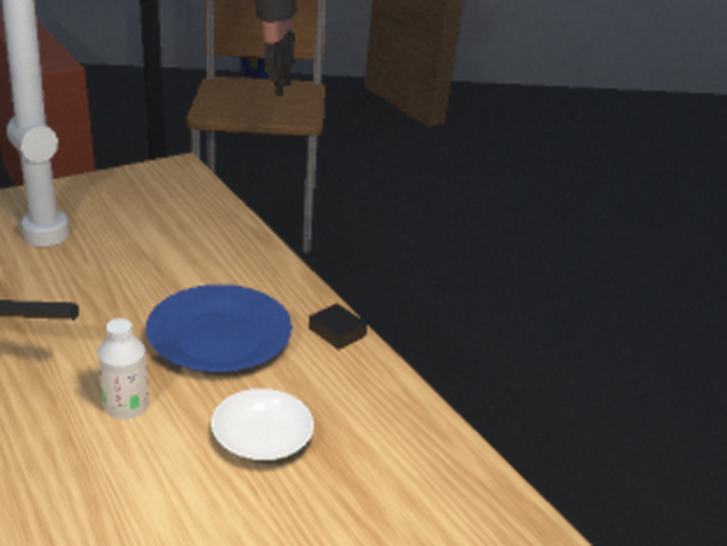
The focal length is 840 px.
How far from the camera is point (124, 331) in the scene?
0.970m

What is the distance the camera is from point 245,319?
3.991 feet

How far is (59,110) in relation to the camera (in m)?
2.505

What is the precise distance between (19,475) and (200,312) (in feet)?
1.240

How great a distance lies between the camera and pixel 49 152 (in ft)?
4.162

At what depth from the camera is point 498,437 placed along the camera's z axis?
2.216m

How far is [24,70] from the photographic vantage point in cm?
119.5

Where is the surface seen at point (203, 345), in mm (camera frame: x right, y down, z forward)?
(-226, 101, 1156)

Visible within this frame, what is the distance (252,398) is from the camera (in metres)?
1.054

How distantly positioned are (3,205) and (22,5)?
42.3 cm

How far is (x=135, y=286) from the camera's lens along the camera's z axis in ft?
4.159

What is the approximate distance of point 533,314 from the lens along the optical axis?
270.9cm

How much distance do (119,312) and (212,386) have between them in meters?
0.221

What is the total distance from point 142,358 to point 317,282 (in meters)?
0.393

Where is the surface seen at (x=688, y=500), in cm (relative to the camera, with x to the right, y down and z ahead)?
(77.1, 54.9, 210.1)

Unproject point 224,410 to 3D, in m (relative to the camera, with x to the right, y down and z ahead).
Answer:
(-0.175, 0.172, 1.028)

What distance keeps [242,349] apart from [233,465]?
21.9 centimetres
